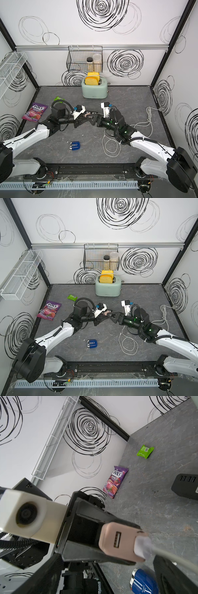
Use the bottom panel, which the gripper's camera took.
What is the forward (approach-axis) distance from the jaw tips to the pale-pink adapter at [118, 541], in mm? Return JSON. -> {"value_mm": 5}
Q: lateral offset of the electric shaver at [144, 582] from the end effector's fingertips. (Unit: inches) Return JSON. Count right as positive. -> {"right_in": 3.3}
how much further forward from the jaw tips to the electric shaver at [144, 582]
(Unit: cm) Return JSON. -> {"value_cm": 9.0}
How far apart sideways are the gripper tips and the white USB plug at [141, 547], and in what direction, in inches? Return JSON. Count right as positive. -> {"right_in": 1.1}
